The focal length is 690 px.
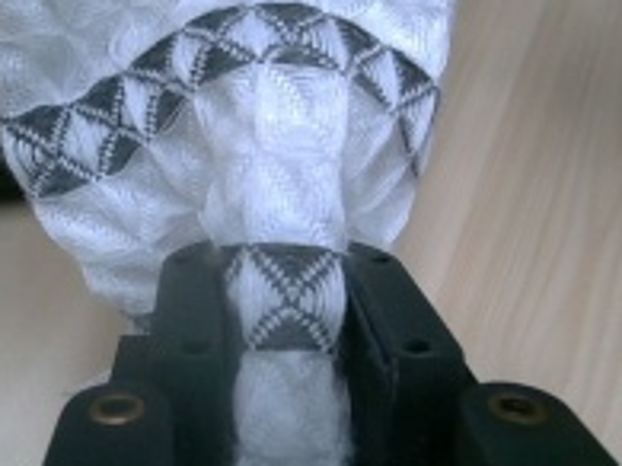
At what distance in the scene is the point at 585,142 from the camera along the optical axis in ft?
0.804

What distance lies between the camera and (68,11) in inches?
3.40

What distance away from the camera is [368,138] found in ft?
0.315

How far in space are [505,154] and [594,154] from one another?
1.29 inches

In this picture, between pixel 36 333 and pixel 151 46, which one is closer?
pixel 151 46

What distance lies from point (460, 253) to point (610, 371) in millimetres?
50

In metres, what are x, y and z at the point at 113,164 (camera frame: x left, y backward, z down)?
(0.026, -0.088, -0.009)

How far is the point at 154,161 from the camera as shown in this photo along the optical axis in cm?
8.8

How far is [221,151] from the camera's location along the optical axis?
85 mm

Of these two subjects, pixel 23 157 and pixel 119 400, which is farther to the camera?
pixel 23 157

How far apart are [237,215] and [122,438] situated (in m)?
0.031

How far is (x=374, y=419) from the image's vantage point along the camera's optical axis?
0.076 metres

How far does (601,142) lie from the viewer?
0.247m

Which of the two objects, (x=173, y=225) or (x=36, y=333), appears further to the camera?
(x=36, y=333)

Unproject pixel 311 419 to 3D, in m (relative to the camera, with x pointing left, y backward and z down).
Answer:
(0.000, -0.076, 0.020)

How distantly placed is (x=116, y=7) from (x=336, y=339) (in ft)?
0.166

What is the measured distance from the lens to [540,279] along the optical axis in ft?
0.686
